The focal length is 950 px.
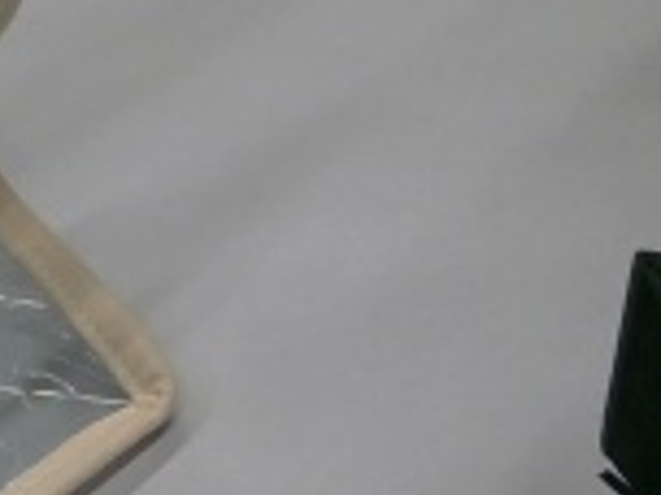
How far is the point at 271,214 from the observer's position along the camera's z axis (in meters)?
0.251

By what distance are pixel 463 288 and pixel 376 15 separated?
0.479 ft

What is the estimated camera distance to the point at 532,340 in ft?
0.684

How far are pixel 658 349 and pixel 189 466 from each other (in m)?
0.115

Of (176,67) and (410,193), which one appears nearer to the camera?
(410,193)

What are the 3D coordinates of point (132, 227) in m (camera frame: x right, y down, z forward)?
(-0.054, -0.005, 0.252)

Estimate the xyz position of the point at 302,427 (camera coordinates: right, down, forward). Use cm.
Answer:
(-0.6, 3.7, 19.3)

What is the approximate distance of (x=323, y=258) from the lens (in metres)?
0.236

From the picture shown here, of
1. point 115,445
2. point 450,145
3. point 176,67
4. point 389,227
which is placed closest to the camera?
point 115,445

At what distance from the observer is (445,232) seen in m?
0.239

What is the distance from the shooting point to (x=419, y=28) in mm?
326

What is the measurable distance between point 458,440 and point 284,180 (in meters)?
0.101

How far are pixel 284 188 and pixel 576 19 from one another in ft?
0.398

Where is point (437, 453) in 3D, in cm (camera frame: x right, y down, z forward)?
(2.0, 4.0, 18.6)

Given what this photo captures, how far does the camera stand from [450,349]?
0.682 feet

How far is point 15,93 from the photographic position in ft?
1.052

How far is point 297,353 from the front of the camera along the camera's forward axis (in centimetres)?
21.0

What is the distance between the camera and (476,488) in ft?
0.588

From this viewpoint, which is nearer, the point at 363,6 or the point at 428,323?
the point at 428,323

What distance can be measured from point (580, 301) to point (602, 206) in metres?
0.036

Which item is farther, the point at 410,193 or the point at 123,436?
the point at 410,193

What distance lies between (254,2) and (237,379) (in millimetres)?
193

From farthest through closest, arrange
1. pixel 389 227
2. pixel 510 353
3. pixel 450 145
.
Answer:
pixel 450 145
pixel 389 227
pixel 510 353
